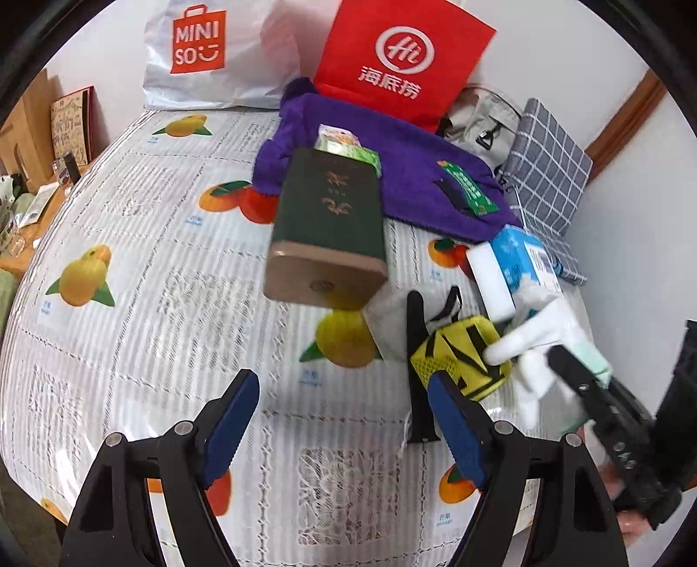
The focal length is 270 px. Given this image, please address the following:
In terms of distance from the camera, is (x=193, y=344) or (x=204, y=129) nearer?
(x=193, y=344)

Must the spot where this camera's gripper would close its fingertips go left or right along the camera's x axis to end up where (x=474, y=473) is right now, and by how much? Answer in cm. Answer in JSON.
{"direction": "right", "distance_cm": 3.9}

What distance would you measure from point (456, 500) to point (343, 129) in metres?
0.459

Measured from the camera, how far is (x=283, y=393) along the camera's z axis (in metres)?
0.174

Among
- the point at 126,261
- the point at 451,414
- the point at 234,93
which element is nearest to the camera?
the point at 451,414

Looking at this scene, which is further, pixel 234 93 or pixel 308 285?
pixel 234 93

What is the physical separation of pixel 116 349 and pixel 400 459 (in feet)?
0.758

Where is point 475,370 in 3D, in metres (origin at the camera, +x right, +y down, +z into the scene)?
(0.107, 0.055, 0.195)

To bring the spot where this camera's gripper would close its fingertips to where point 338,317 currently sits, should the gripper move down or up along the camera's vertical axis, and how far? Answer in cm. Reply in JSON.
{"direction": "up", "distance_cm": 2.3}

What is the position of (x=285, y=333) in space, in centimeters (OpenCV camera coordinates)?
(-4.4, 2.3, 19.4)

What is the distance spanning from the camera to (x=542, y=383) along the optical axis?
5.60 inches

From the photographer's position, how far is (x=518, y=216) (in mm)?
347

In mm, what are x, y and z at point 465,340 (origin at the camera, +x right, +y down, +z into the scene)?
(100, 32, 206)

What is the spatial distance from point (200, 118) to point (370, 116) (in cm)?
25.6

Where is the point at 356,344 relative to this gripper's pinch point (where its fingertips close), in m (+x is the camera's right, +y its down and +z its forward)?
(0.010, -0.002, 0.078)

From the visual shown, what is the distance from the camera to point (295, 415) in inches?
6.70

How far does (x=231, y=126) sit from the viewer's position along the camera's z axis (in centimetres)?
27.9

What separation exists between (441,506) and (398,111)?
520 mm

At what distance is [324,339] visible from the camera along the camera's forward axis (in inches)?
7.97

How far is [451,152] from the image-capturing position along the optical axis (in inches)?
15.24

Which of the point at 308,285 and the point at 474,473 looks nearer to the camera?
the point at 474,473

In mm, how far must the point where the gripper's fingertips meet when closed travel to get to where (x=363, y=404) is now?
72

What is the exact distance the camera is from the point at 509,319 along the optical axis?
9.18 inches

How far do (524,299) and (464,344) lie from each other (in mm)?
92

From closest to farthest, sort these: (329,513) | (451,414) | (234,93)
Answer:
(451,414)
(329,513)
(234,93)

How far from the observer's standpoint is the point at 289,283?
0.178 metres

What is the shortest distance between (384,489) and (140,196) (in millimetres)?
345
